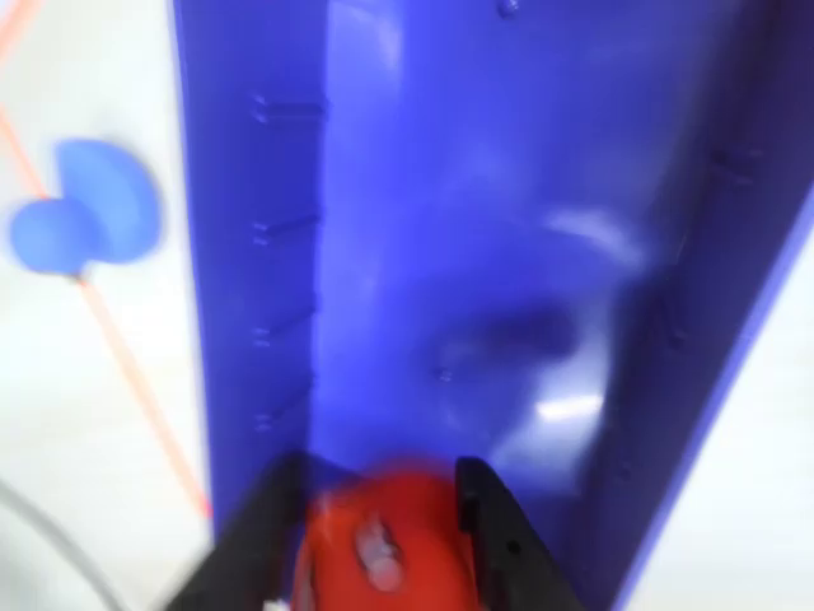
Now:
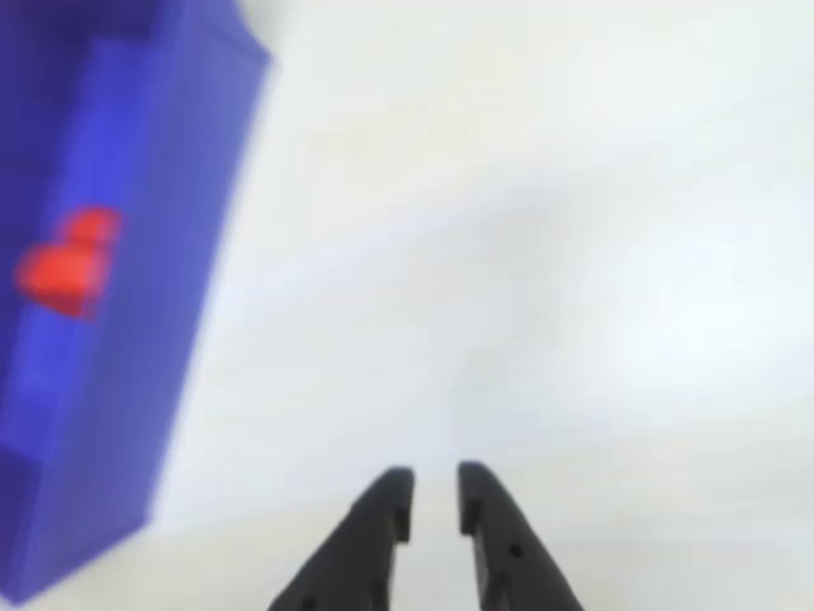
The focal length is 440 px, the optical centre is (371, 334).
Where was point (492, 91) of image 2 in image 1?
out of view
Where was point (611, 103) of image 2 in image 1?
out of view
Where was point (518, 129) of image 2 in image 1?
out of view
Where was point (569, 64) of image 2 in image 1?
out of view
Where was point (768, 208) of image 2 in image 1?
out of view
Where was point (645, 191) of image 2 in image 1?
out of view
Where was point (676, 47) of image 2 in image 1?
out of view
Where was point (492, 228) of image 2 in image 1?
out of view
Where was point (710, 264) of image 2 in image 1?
out of view
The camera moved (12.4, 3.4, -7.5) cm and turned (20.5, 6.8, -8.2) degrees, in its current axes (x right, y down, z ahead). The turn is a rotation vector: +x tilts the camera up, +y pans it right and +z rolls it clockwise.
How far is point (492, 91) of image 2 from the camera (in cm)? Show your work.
Same point in image 1: out of view, so can't triangulate
Depth ≈ 19.6 cm
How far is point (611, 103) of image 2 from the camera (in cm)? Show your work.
Same point in image 1: out of view, so can't triangulate
Depth ≈ 17.7 cm
